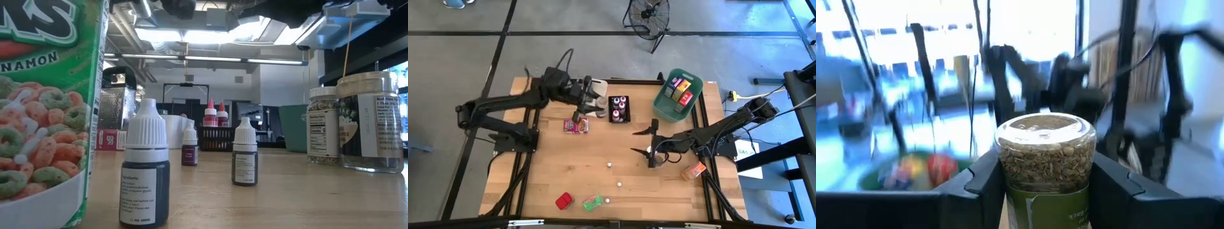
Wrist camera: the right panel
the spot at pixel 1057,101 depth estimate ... 39.6cm
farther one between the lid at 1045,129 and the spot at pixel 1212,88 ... the spot at pixel 1212,88
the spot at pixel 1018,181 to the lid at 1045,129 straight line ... 2.4cm
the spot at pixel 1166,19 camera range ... 285.4cm
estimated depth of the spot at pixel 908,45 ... 272.8cm
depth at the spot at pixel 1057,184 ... 7.7cm
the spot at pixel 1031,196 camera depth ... 7.8cm
